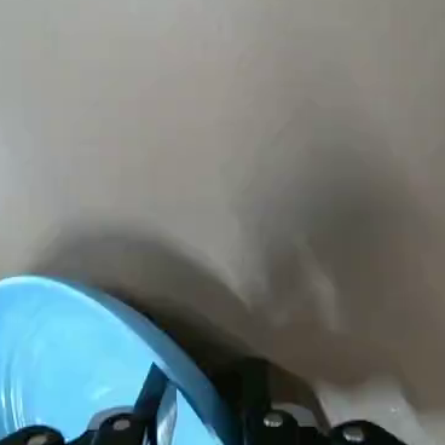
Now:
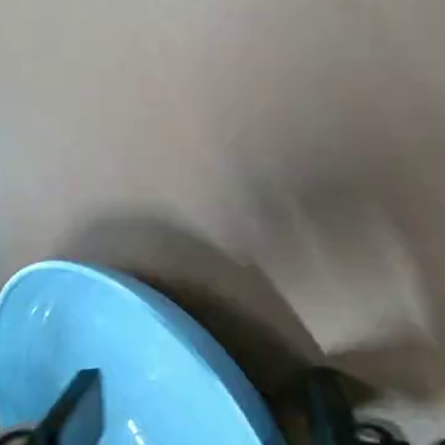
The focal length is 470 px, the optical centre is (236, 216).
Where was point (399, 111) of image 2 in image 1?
[235, 231]
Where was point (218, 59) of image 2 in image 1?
[111, 162]
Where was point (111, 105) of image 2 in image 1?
[31, 179]
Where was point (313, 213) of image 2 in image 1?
[178, 296]
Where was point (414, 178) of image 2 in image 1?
[245, 283]
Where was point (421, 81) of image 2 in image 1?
[249, 212]
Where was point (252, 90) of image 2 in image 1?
[135, 191]
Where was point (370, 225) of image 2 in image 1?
[216, 313]
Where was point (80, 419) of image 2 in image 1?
on the gripper
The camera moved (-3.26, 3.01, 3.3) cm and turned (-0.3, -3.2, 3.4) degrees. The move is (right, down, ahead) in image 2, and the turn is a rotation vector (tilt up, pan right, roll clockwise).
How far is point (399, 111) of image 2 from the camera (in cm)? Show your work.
Match in image 1: (235, 231)
Lens distortion: small
Without the rotation = (235, 231) rotated by (0.3, 3.2, -3.4) degrees = (262, 228)
Disparity in x = 262 - 399 = -137 px
Pixels from centre = 262 - 236 = 26 px
Depth = (focal length · move right - pixels from centre · move ahead) / disparity = (470 · (-3.26) - 26 · 3.3) / (-137) = (-1532.2 - 85.8) / (-137) = -1618 / (-137) = 11.8 cm
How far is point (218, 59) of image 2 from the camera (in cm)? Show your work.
Match in image 1: (111, 162)
Lens distortion: small
Without the rotation = (111, 162) rotated by (0.3, 3.2, -3.4) degrees = (136, 167)
Disparity in y = 167 - 59 = 108 px
Pixels from centre = 167 - 216 = -49 px
Depth = (focal length · move down - pixels from centre · move ahead) / disparity = (470 · 3.01 - (-49) · 3.3) / 108 = (1414.7 - (-161.7)) / 108 = 1576.4 / 108 = 14.6 cm
